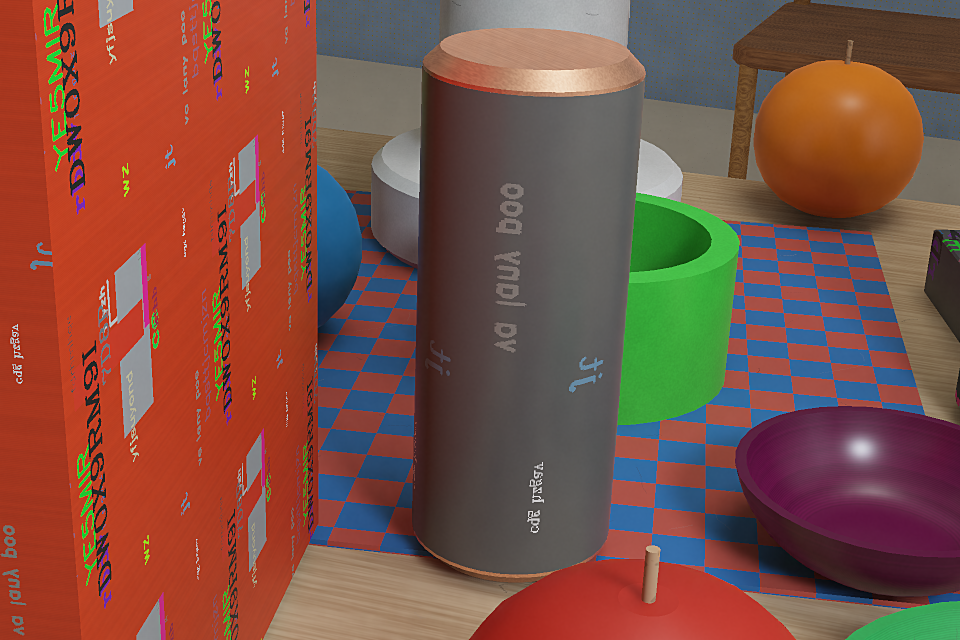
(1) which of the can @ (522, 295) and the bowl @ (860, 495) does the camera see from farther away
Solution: bowl
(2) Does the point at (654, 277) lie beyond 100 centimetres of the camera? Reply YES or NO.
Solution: NO
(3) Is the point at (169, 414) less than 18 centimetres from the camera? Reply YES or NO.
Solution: NO
